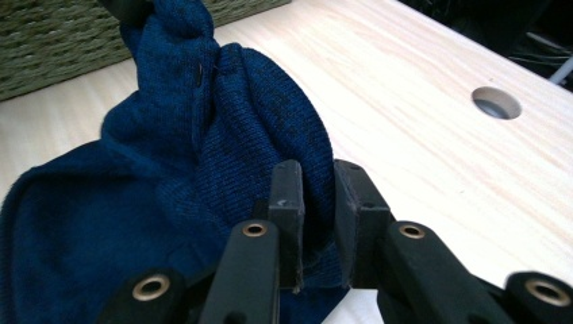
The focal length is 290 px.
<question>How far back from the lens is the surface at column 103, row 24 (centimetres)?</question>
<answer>29.0</answer>
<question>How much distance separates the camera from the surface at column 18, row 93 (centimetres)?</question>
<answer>28.8</answer>
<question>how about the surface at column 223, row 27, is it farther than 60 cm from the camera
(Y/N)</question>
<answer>N</answer>
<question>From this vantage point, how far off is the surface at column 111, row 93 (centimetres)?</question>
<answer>29.7</answer>
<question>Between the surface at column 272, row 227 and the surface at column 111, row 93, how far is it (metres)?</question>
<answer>0.297</answer>
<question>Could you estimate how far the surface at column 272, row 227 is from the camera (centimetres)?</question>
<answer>7.2</answer>
